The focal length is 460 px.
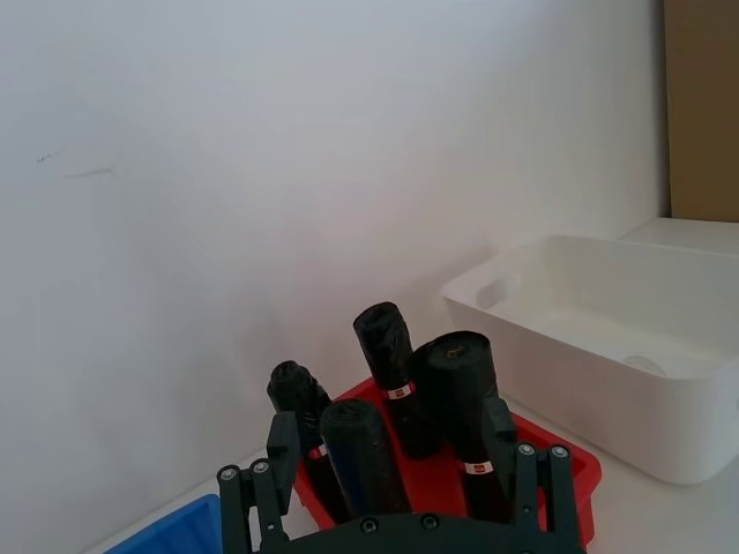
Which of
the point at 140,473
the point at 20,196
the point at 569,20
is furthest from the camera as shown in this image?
the point at 569,20

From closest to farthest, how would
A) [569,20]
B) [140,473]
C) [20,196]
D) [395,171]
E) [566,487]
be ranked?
[566,487], [20,196], [140,473], [395,171], [569,20]

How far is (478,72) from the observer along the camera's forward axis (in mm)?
596

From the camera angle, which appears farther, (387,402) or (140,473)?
(140,473)

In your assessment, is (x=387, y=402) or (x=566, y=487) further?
(x=387, y=402)

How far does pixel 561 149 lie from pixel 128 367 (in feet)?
2.13

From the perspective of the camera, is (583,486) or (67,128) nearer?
(583,486)

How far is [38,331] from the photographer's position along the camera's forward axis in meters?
0.41

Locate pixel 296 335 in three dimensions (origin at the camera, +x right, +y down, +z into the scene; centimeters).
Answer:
(-8.9, 7.6, 53.7)

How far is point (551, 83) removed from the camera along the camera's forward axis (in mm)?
658

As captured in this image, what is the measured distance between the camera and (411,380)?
42.1 centimetres

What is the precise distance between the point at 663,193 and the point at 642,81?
0.21 m

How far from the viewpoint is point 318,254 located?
534mm

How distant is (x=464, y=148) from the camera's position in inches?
23.90

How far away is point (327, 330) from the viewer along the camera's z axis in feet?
1.83

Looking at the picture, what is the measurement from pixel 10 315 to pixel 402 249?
41.2 cm

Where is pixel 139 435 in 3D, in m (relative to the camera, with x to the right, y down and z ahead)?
(-0.242, 0.171, 0.470)

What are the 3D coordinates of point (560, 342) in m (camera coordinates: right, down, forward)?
(0.155, 0.058, 0.373)

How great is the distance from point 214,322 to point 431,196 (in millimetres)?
309

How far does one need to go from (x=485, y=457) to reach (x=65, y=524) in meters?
0.42

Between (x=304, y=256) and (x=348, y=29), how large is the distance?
0.26 meters

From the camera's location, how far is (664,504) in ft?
1.13

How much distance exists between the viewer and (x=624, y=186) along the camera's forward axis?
30.64 inches
